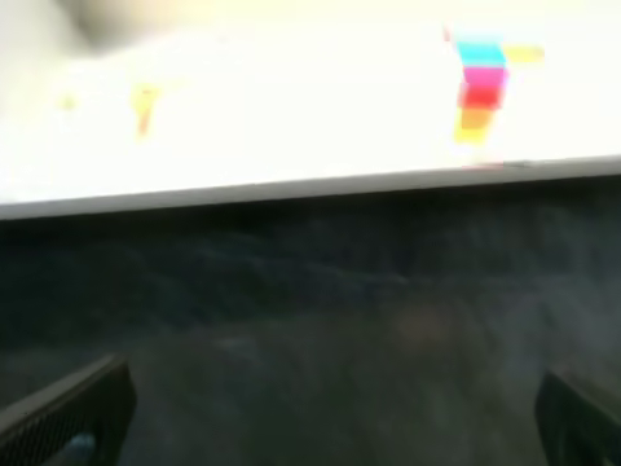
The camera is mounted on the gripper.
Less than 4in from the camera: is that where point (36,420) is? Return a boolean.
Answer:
true
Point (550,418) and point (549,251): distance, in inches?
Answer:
Estimated: 10.0in.
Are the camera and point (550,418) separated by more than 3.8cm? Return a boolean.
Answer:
true
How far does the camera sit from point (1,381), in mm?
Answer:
Maybe 260mm.
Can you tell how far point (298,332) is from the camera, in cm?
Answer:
Close to 27.2cm.
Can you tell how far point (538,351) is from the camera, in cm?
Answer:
The camera is 25.2cm from point (538,351).
